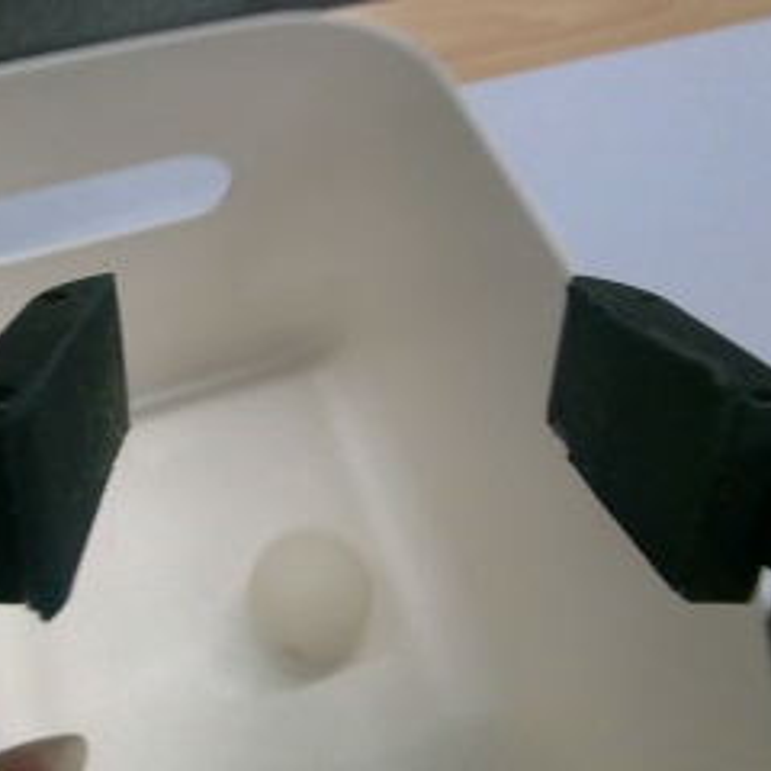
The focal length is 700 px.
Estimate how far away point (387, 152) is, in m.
0.188
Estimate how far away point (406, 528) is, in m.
0.256
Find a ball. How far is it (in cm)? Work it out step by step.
Pixel: (306, 595)
Endpoints: (254, 566), (366, 622)
Span in the image = sqrt((366 - 254)^2 + (622 - 566)^2) = 125 px
Actual span: about 4.4 cm
Distance = focal length * actual span / span in the image = 700 * 4.4 / 125 = 24.6 cm
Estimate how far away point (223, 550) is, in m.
0.255
